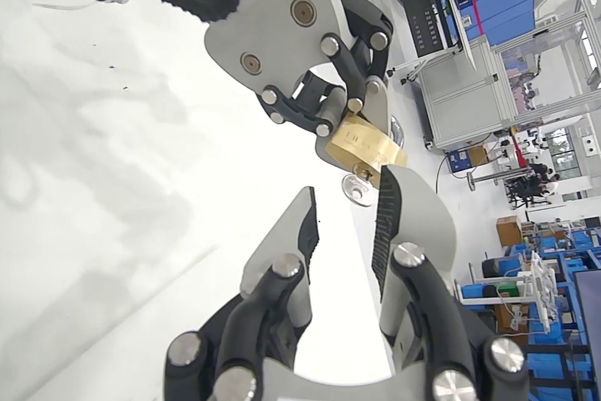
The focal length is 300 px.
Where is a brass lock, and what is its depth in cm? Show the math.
Pixel: (363, 142)
Opposite edges: (353, 173), (382, 131)
Size in pixels = √((382 - 353)² + (173 - 131)²) = 51 px
Physical size ≈ 2.8 cm
Depth = focal length × physical size / size in pixels = 300 × 2.8 / 51 = 16.5 cm
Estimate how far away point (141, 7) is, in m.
0.321
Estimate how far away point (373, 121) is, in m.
0.168
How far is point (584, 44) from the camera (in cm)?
268.0
